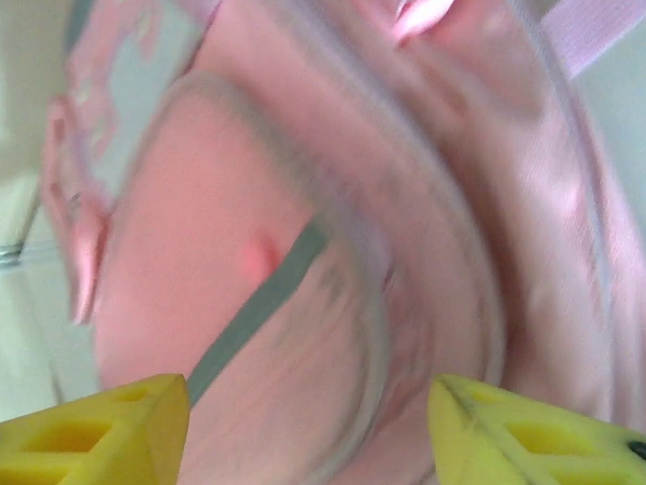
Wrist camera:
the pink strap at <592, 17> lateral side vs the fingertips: right
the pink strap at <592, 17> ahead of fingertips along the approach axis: 11.0 centimeters
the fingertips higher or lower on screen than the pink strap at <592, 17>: lower
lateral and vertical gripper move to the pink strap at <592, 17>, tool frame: right by 10.6 centimeters, up by 7.8 centimeters
